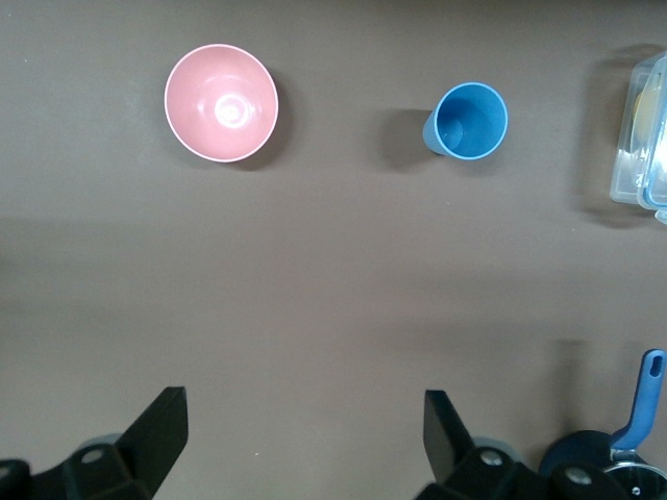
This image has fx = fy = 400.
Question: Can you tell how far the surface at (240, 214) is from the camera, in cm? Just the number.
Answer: 55.5

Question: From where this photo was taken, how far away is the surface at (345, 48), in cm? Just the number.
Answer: 52.4

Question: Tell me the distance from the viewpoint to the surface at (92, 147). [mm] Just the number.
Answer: 533

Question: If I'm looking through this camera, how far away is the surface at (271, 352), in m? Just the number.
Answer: 0.591

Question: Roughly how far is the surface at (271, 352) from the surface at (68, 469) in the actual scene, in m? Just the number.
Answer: 0.500

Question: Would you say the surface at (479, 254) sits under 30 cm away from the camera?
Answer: Nope

